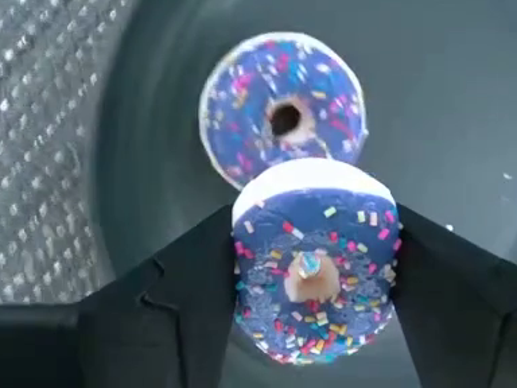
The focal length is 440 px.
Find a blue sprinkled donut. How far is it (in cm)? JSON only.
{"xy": [282, 100], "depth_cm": 12.3}
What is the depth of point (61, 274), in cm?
14.0
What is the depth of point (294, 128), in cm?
12.7
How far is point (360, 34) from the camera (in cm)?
13.8
